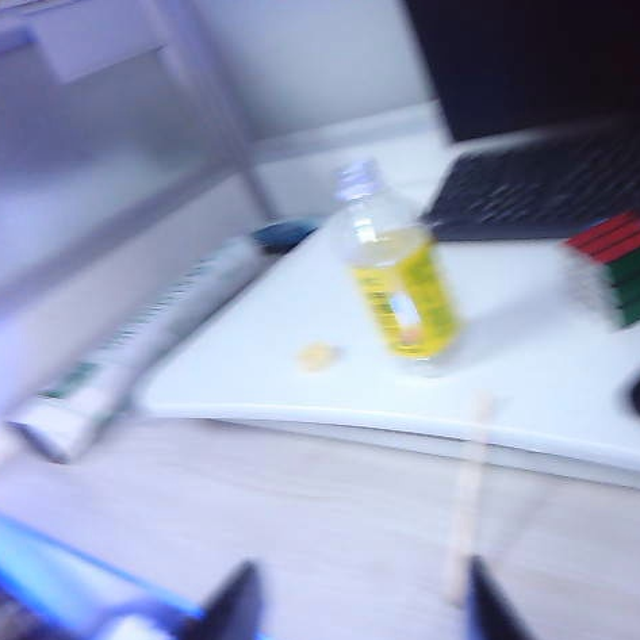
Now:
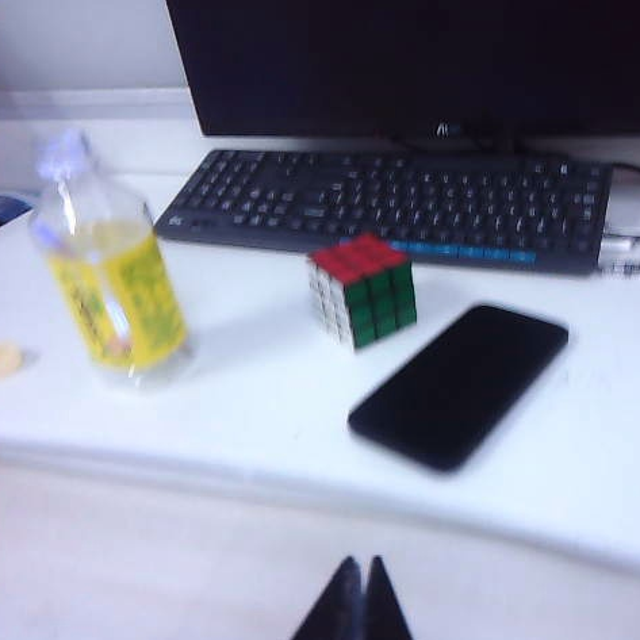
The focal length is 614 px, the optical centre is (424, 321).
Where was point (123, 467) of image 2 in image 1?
[421, 441]
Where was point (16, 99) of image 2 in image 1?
[296, 139]
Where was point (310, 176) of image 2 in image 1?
[554, 164]
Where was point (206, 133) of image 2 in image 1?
[456, 139]
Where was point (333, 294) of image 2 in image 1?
[594, 275]
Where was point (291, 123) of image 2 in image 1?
[531, 117]
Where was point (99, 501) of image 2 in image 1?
[404, 470]
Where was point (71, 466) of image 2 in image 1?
[379, 440]
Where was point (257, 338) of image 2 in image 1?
[522, 324]
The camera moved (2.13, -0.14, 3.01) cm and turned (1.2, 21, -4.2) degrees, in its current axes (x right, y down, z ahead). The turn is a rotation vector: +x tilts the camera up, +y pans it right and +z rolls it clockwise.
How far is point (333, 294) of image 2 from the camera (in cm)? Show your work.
In image 1: (594, 275)
Lens distortion: small
With the camera's turn undone = (594, 275) rotated by (-1.2, -21, 4.2) degrees = (367, 293)
Shift in x = 367 − 333 = 34 px
Pixels from centre = 367 − 424 = -57 px
Depth = (focal length × move right − pixels from centre × move ahead) / shift = (614 × 2.13 − (-57) × 3.01) / 34 = (1307.82 − (-171.57)) / 34 = 1479.39 / 34 = 43.5 cm
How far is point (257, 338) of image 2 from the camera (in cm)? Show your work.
In image 1: (522, 324)
Lens distortion: small
With the camera's turn undone = (522, 324) rotated by (-1.2, -21, 4.2) degrees = (293, 336)
Shift in x = 293 − 257 = 36 px
Pixels from centre = 293 − 424 = -131 px
Depth = (focal length × move right − pixels from centre × move ahead) / shift = (614 × 2.13 − (-131) × 3.01) / 36 = (1307.82 − (-394.31)) / 36 = 1702.13 / 36 = 47.3 cm
